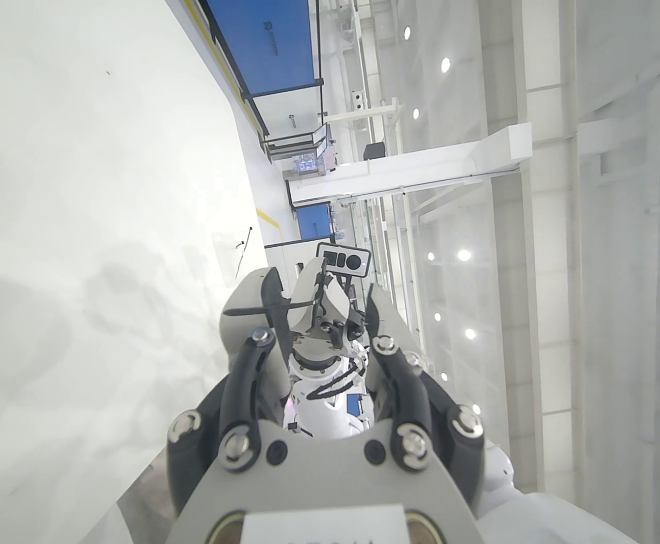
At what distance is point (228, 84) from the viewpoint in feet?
6.133

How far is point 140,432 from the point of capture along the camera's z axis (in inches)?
7.59

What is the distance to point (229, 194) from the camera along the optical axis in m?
0.464

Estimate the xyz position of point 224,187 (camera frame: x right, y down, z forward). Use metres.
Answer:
(-0.193, -0.175, 0.444)

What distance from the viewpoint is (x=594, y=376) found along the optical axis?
2.732 meters

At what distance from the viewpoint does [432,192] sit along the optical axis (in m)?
3.937

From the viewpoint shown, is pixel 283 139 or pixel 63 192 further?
pixel 283 139

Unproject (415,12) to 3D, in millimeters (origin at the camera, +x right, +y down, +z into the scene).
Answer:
(1400, -4086, 3545)

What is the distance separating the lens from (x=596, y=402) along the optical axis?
2.748 m

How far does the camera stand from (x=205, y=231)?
35.5cm

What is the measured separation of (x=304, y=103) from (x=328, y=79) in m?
2.187

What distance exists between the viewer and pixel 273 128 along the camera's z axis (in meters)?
2.656

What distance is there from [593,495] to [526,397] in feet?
4.148

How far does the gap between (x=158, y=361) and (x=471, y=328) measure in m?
4.431

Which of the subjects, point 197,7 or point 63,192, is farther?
point 197,7

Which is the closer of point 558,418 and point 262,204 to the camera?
point 262,204

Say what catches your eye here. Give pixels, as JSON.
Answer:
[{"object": "zip tie", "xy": [267, 308]}]

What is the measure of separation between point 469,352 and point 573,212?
2372mm
